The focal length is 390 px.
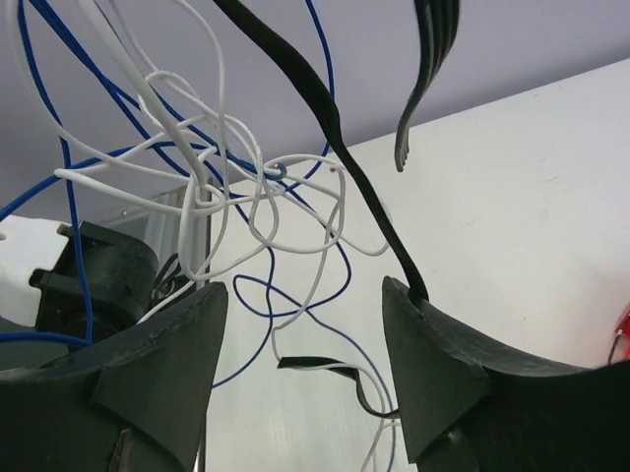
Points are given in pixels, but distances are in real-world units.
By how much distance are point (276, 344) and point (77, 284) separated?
0.559 feet

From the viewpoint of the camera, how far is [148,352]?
0.081 metres

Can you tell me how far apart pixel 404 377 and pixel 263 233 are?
36.8 cm

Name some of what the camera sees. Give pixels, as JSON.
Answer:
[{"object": "flat black strand", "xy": [335, 138]}]

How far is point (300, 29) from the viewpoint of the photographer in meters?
0.462

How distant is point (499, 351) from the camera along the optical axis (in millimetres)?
79

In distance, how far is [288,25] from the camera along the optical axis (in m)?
0.456

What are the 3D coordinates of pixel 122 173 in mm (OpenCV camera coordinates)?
(-279, -94, 555)

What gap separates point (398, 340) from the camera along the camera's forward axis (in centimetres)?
12.0

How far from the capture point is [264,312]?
384mm

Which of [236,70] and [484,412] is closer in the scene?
[484,412]

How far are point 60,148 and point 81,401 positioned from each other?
56.6 centimetres

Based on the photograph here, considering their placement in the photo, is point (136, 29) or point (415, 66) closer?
point (136, 29)

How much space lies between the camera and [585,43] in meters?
0.532

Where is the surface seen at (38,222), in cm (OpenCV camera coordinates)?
(-19.8, -1.1, 27.4)

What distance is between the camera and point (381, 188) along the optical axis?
47.1 cm

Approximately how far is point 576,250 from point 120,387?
384 millimetres

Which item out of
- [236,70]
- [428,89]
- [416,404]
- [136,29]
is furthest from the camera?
[428,89]
